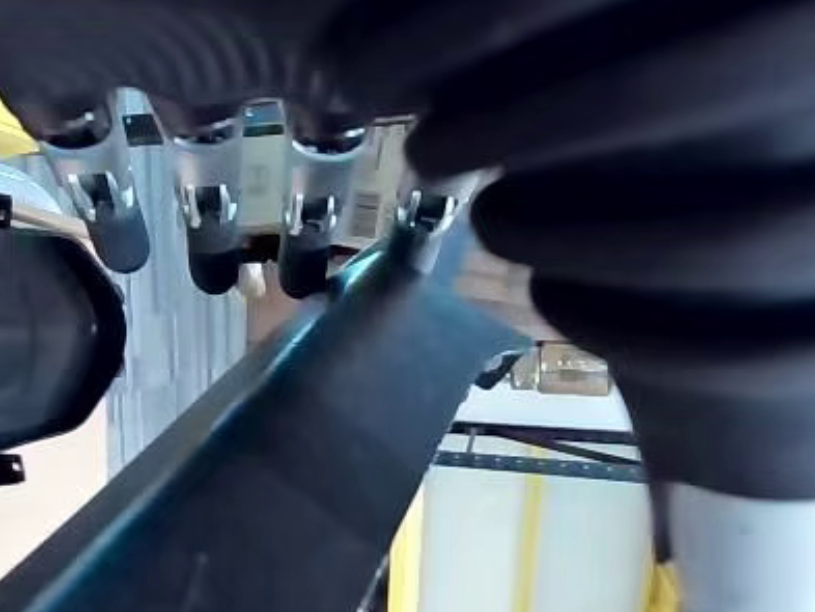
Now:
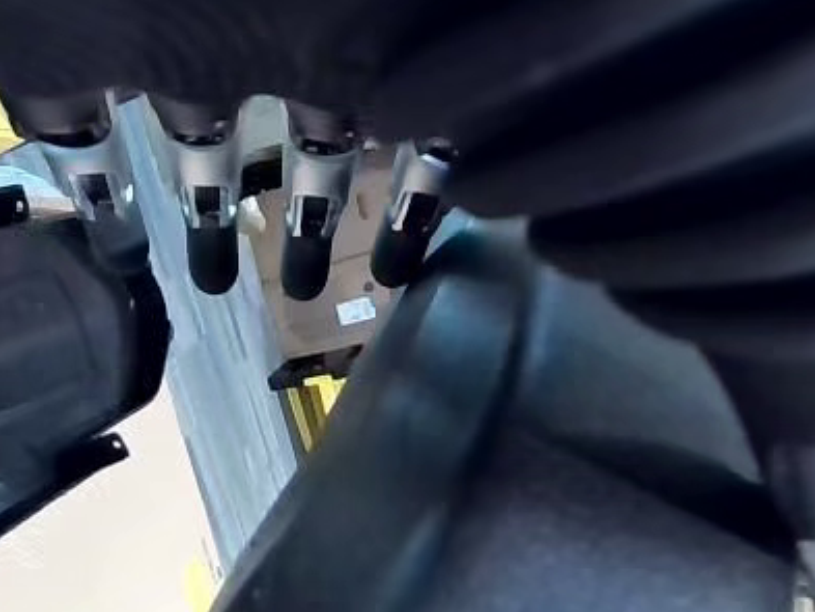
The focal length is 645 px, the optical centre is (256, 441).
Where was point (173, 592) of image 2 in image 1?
out of view
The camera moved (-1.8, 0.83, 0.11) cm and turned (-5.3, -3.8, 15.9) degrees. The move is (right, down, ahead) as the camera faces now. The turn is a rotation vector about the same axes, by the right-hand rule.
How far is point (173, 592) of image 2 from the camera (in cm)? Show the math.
Same point in image 1: out of view, so can't triangulate
Estimated depth ≈ 41.1 cm
